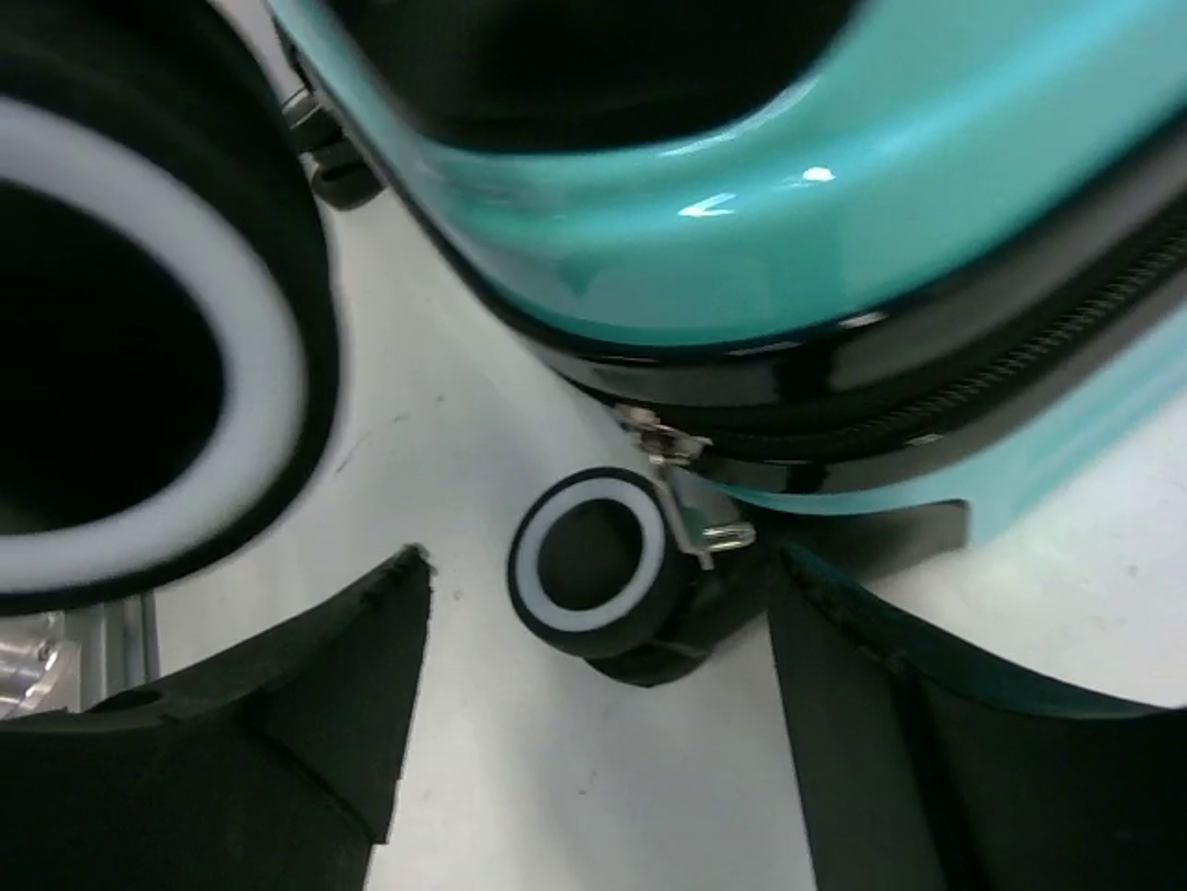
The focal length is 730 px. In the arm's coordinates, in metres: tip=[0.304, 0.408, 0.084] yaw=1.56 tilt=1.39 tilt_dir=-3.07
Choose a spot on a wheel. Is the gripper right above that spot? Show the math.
Wheel: at (599, 576)
Where the gripper would land: (685, 641)
Error right in the image ≈ -0.017 m
Error up in the image ≈ 0.015 m
Image right, in the arm's axes = (cos(yaw), sin(yaw)) = (cos(1.56), sin(1.56)) = (0.011, 1.000)
Image up, in the arm's axes = (-sin(yaw), cos(yaw)) = (-1.000, 0.011)
Move = error right × image right + error up × image up = -0.017 × (0.011, 1.000) + 0.015 × (-1.000, 0.011) = (-0.015, -0.017) m
Goal = tip + move = (0.304, 0.408) + (-0.015, -0.017) = (0.289, 0.391) m
Length of the move = √((-0.015)² + (-0.017)²) = 0.023 m
Lined up (within 0.02 m)? 0.023 ≥ 0.02, so no
